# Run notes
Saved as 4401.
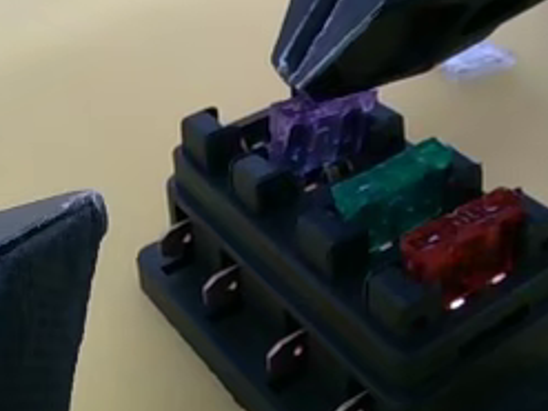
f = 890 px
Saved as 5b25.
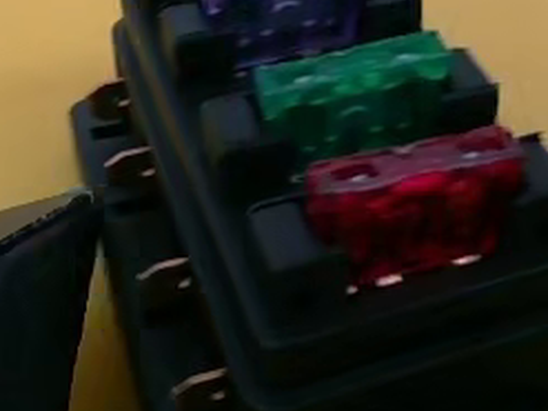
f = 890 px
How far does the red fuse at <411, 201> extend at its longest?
21 millimeters.
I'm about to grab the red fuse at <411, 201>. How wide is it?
13 millimeters.
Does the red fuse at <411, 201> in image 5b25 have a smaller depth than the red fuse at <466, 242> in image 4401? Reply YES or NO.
YES.
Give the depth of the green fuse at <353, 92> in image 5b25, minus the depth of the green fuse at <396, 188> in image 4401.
-37 millimeters.
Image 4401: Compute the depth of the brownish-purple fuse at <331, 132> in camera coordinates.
142 millimeters.
